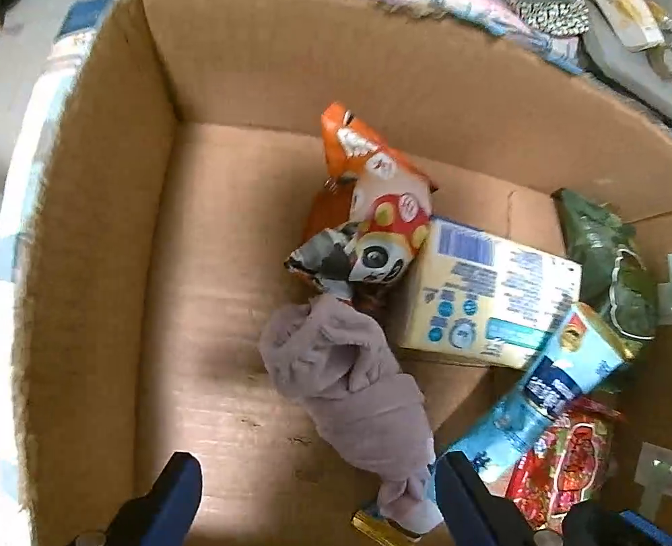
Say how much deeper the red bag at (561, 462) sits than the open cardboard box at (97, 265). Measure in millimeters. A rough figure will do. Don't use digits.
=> fifty-six millimetres
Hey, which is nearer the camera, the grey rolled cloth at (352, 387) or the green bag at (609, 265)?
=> the grey rolled cloth
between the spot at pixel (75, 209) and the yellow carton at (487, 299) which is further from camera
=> the yellow carton at (487, 299)
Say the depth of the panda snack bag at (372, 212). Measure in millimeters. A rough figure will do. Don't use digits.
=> one hundred sixty millimetres
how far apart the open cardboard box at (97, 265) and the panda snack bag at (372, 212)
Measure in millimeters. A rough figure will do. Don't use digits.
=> one hundred five millimetres
